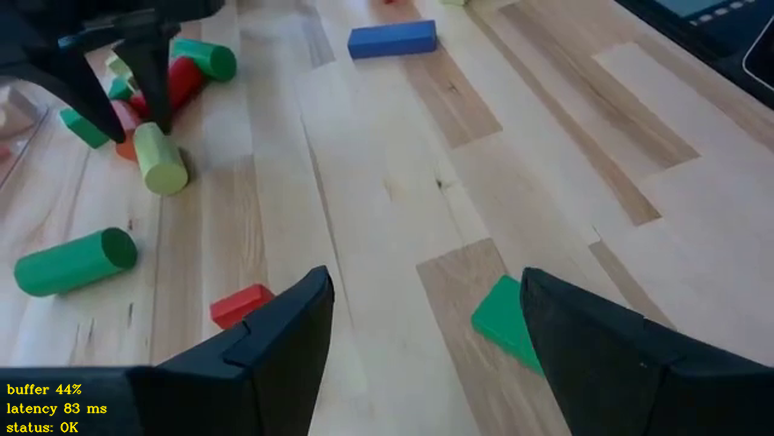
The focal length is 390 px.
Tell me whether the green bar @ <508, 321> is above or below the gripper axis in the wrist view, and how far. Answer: Target offset 5.1 cm down.
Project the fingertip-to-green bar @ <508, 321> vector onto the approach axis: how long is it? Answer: Something like 6.0 cm.
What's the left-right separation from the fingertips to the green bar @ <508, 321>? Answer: Looks like 4.5 cm right.
